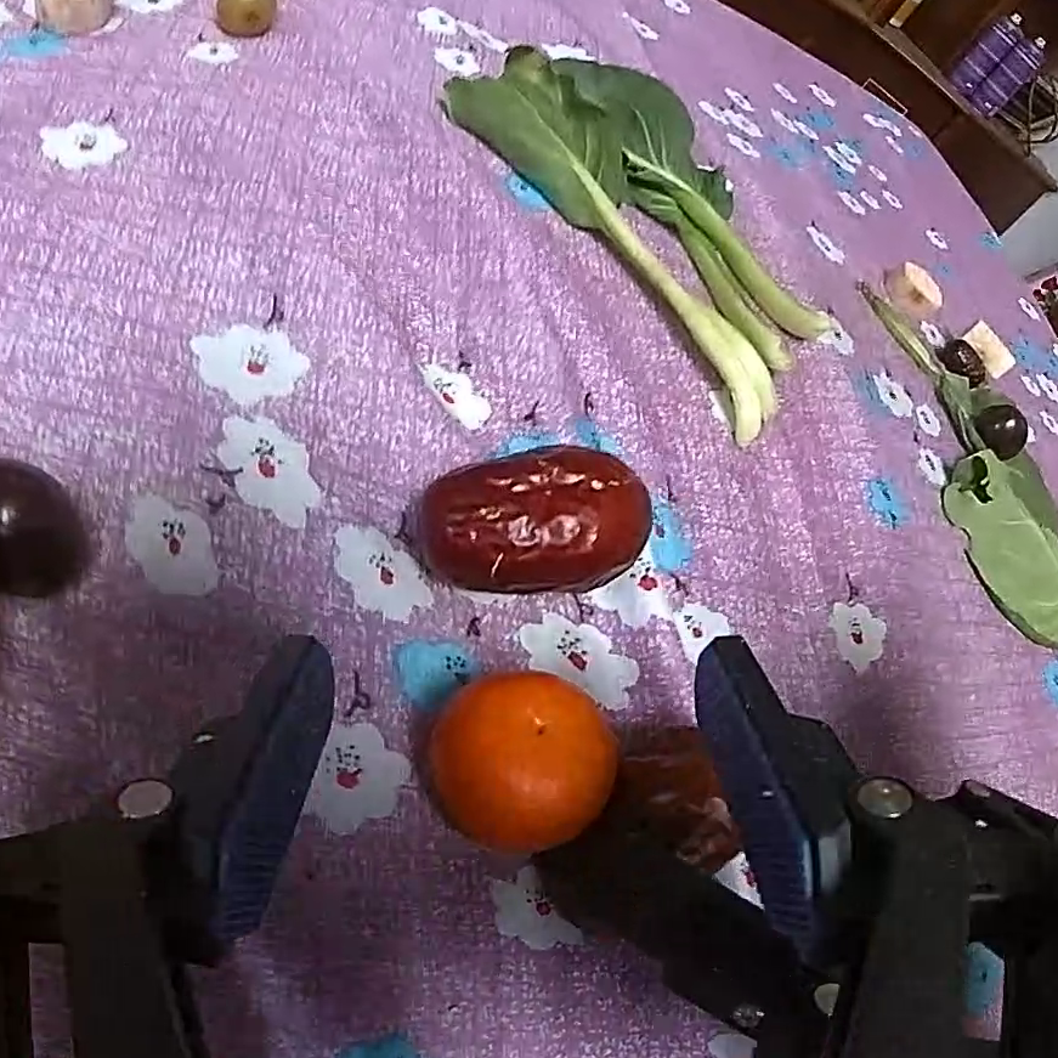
Side to side, the width of the red date located at (554, 515) is about 28 millimetres.
The span of the red date located at (554, 515) along its longest direction is 51 millimetres.
From where the picture was taken, the orange located at (520, 751) is about 118 millimetres away.
